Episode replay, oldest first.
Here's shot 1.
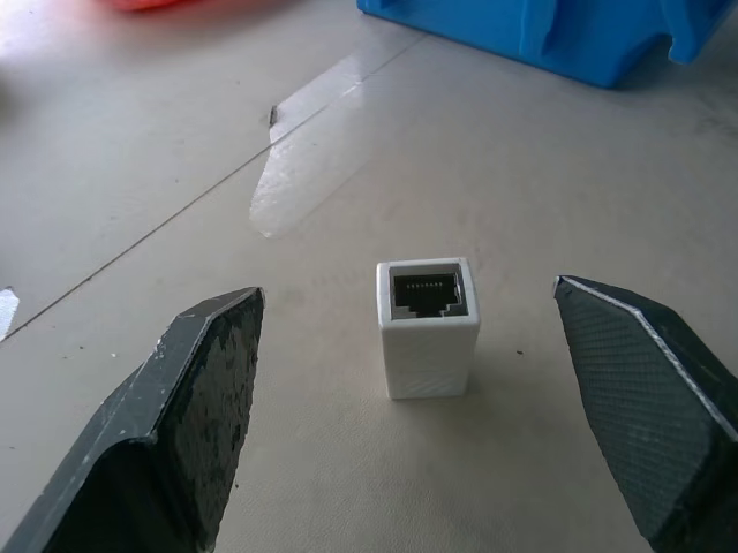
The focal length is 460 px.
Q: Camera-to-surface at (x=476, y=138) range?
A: 19 cm
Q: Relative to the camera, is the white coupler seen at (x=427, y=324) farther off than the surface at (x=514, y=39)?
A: Nope
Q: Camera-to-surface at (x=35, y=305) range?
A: 15 cm
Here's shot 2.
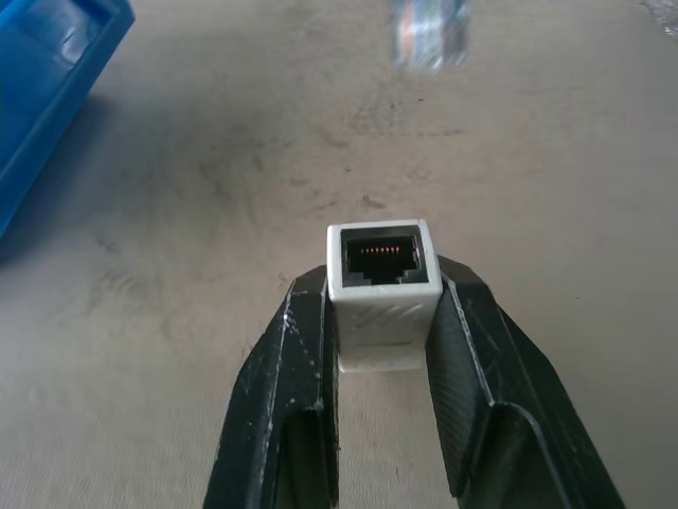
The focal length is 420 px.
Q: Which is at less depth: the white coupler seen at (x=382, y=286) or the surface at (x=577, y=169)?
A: The white coupler seen at (x=382, y=286)
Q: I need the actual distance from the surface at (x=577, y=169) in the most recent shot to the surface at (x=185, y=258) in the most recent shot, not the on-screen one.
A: 13 cm
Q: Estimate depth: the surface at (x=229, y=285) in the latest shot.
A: 12 cm
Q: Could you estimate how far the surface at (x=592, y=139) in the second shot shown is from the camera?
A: 15 cm
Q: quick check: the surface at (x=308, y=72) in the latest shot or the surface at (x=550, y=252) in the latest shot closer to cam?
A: The surface at (x=550, y=252) in the latest shot
